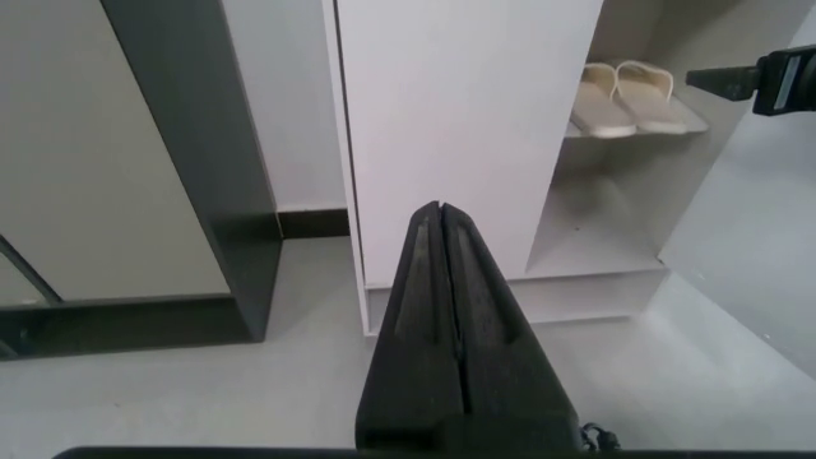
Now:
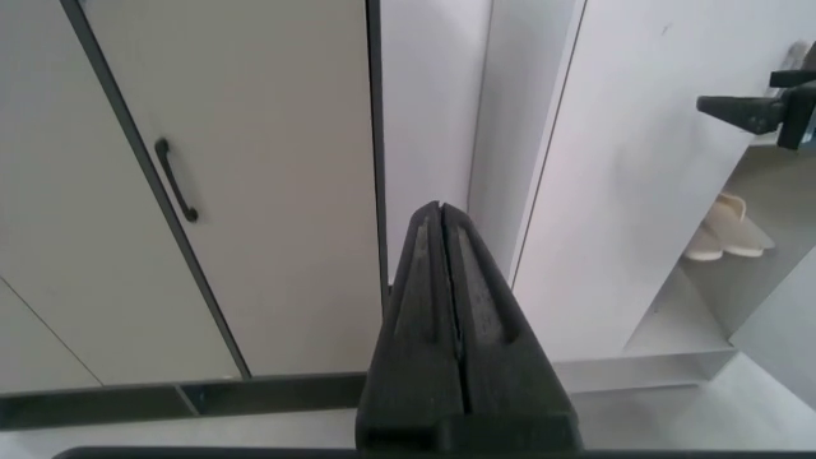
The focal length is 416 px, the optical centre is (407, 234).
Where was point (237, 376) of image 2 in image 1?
[42, 300]
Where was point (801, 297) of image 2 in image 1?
[732, 183]
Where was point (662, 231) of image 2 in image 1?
[534, 74]
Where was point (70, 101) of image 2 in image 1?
out of view
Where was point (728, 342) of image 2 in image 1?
[657, 259]
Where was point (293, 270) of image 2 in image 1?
[52, 140]
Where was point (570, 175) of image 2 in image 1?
out of view
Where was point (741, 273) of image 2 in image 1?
[670, 169]
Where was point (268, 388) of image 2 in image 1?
[110, 324]
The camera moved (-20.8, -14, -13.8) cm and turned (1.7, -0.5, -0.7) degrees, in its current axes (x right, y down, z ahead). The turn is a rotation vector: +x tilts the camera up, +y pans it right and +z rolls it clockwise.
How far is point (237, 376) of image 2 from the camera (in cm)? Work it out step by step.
Same point in image 1: (42, 300)
Lens distortion: small
Corrected for the turn = (42, 300) rotated by (-1.7, 0.5, 0.7) degrees = (46, 308)
Disparity in x = 46 − 237 = -191 px
Pixels from centre = 46 − 407 = -361 px
Depth = (focal length × move right − pixels from centre × move ahead) ÷ disparity = (416 × (-20.8) − (-361) × (-13.8)) ÷ (-191) = (-8652.8 − 4981.8) ÷ (-191) = -13634.6 ÷ (-191) = 71.4 cm
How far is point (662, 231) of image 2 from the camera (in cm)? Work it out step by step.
Same point in image 1: (534, 74)
Lens distortion: small
Corrected for the turn = (534, 74) rotated by (-1.7, 0.5, 0.7) degrees = (538, 89)
Disparity in y = 89 − 231 = -142 px
Pixels from centre = 89 − 234 = -145 px
Depth = (focal length × move down − pixels from centre × move ahead) ÷ disparity = (416 × (-14) − (-145) × (-13.8)) ÷ (-142) = (-5824 − 2001) ÷ (-142) = -7825 ÷ (-142) = 55.1 cm
